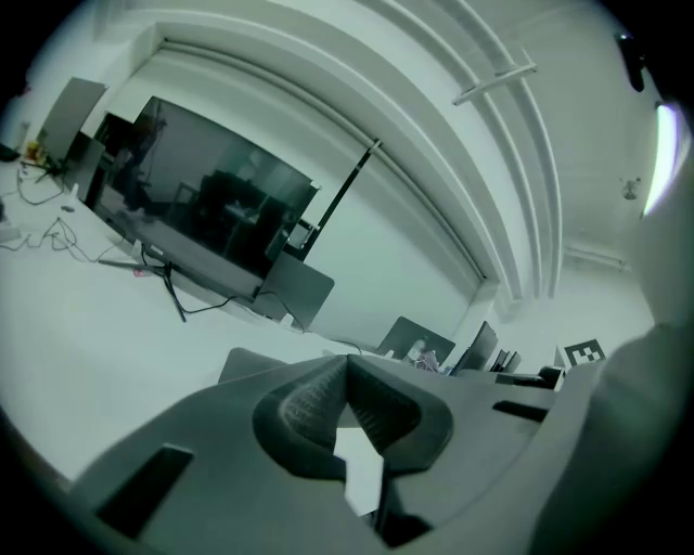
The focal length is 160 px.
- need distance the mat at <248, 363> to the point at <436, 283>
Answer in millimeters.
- approximately 1380 millimeters
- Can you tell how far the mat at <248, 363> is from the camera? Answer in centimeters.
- approximately 34.4 centimeters
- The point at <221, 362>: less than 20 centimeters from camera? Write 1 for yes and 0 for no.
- 0
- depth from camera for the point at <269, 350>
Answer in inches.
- approximately 17.4 inches
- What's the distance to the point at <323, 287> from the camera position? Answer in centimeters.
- approximately 62.9 centimeters
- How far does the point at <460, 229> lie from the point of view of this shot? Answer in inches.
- approximately 45.3 inches
